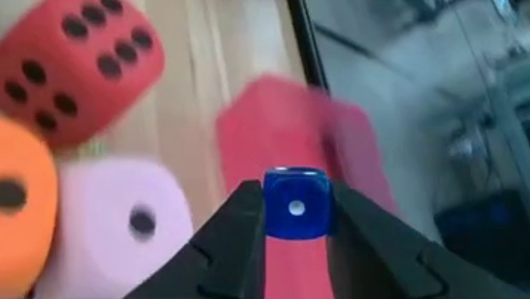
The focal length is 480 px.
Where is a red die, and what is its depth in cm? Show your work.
Position in the image: (74, 61)
Endpoints: (25, 14), (123, 112)
Size in pixels = sqrt((123 - 25)**2 + (112 - 14)**2) = 139 px
Actual size ~ 7.7 cm
Depth = focal length * actual size / size in pixels = 480 * 7.7 / 139 = 26.6 cm
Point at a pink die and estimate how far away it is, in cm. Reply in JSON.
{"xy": [125, 219], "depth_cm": 24.9}
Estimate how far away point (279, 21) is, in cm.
62.7
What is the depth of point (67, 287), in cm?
22.9
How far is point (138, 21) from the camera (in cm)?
31.7
